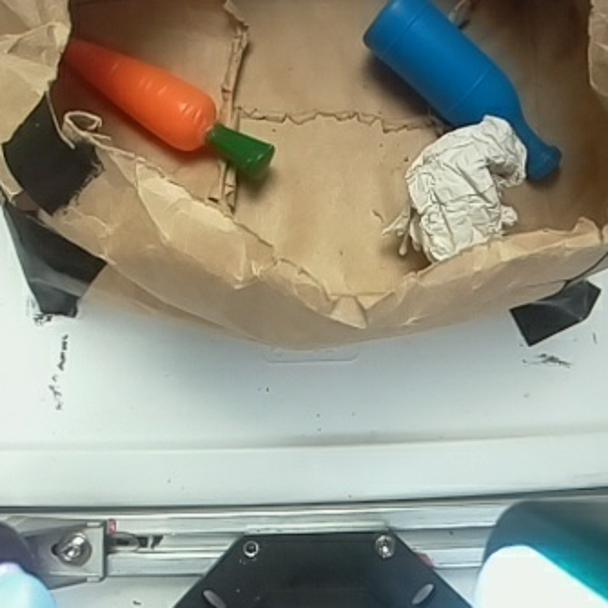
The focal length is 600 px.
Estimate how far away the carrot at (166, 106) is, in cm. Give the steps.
True span: about 2.7 cm
Opposite edges: (150, 129), (184, 82)
Span in pixels = sqrt((184 - 150)^2 + (129 - 82)^2) = 58 px
Distance from the camera = focal length * true span / span in pixels = 600 * 2.7 / 58 = 27.9 cm
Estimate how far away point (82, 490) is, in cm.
28.7
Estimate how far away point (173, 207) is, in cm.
17.1
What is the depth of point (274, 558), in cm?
26.7
